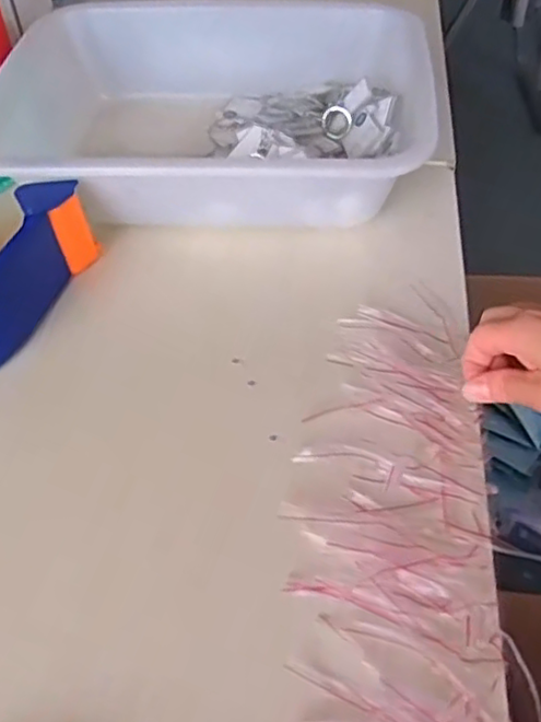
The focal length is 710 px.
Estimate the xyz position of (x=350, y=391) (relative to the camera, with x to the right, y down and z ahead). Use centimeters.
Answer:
(4.9, 1.8, 43.5)

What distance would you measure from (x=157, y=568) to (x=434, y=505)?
15.0cm

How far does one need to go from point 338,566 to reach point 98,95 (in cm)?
48.8

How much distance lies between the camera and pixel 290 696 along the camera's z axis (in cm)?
32.6

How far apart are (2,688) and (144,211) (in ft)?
1.061

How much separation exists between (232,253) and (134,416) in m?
0.153

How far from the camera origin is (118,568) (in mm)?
378

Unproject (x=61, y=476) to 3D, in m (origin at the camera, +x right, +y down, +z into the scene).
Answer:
(-0.119, 0.065, 0.409)

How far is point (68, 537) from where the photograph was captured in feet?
1.275

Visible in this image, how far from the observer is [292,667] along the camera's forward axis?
1.092 feet

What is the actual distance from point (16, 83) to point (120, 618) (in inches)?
16.90

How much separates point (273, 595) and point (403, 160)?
0.909 ft

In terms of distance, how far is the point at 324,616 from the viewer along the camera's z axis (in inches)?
13.73

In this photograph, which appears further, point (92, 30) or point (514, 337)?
point (92, 30)

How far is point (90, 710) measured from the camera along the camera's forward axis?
0.331 m

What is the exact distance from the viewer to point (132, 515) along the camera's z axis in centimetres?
39.5

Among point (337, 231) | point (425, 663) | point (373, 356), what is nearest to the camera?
point (425, 663)

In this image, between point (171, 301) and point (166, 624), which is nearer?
point (166, 624)

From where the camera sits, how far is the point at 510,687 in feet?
1.068

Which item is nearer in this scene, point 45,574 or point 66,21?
point 45,574

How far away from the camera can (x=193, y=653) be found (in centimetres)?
34.5

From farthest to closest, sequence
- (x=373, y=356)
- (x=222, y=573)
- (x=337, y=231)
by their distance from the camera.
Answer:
(x=337, y=231) → (x=373, y=356) → (x=222, y=573)

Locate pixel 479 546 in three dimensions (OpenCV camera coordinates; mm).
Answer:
(107, 94, 364)
